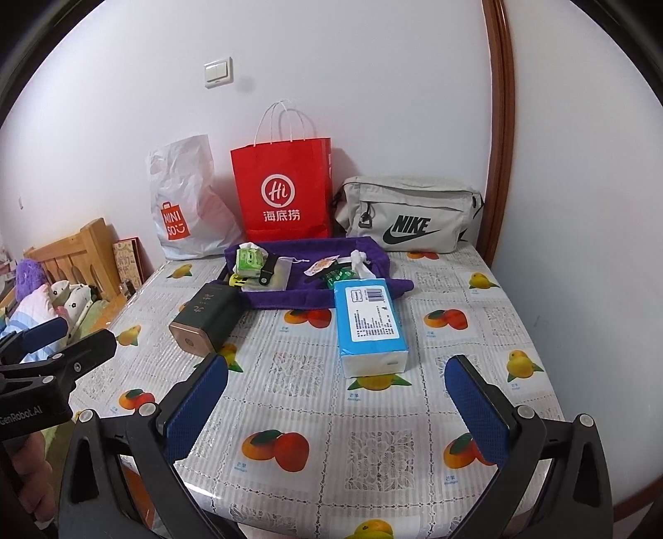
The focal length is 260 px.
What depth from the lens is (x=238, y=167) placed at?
1.817 feet

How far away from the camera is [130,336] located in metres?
0.396

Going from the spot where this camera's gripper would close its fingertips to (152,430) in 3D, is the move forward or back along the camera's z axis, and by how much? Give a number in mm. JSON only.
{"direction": "back", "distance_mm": 75}

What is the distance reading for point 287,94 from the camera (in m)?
0.545

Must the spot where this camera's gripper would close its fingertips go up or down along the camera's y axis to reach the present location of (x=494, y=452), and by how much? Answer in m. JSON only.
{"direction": "down", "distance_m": 0.021}

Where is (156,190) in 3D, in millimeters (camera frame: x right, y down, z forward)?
(-461, -234, 500)

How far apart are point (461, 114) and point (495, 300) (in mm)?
523

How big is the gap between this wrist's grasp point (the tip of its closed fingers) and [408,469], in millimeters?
218

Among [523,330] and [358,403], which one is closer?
[358,403]

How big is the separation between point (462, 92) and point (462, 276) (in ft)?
1.733

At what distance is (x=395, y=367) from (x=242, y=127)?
2.323ft

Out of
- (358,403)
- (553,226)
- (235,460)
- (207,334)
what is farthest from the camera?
(553,226)

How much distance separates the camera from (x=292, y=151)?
527 millimetres

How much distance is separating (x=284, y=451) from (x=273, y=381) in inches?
4.27

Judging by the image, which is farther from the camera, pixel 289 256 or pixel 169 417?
pixel 289 256

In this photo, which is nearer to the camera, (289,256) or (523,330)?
(523,330)

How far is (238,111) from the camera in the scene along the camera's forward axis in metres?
0.565

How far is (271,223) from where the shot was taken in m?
0.634

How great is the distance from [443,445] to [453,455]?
0.81 inches

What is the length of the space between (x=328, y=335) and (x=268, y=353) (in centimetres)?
10.3

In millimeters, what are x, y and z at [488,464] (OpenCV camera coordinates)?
(185, 223, 210)

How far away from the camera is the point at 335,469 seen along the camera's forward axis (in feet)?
0.764

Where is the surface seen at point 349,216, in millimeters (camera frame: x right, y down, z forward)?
(33, -166, 632)

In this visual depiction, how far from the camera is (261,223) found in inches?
25.13

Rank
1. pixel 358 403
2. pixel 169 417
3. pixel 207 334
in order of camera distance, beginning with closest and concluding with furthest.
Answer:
pixel 169 417 < pixel 358 403 < pixel 207 334

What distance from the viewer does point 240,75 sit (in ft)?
1.646

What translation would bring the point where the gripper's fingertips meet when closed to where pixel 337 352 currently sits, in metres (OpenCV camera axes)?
(0.000, 0.072, 0.259)
